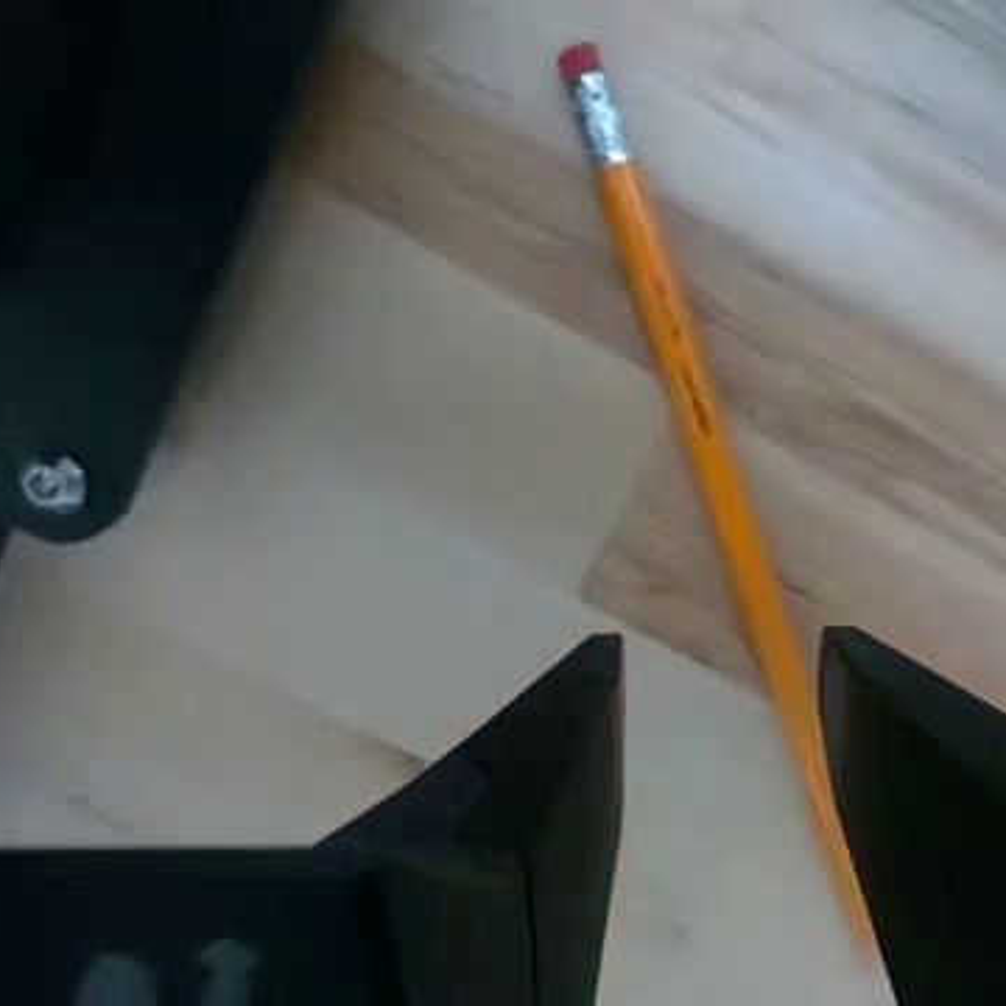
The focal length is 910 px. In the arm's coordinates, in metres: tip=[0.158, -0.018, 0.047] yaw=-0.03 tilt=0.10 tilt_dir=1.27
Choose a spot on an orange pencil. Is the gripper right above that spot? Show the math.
Orange pencil: at (646, 261)
Spot straight below the gripper: (680, 532)
Error right in the picture ≈ -0.006 m
Error up in the picture ≈ 0.049 m
Picture right, in the arm's axes = (cos(yaw), sin(yaw)) = (cos(-0.03), sin(-0.03)) = (1.000, -0.030)
Picture up, in the arm's axes = (-sin(yaw), cos(yaw)) = (0.030, 1.000)
Move = error right * picture right + error up * picture up = -0.006 * (1.000, -0.030) + 0.049 * (0.030, 1.000) = (-0.005, 0.049) m
Goal = tip + move = (0.158, -0.018) + (-0.005, 0.049) = (0.153, 0.031) m
Length of the move = sqrt((-0.005)^2 + 0.049^2) = 0.049 m
Lined up (within 0.02 m)? 0.049 >= 0.02, so no
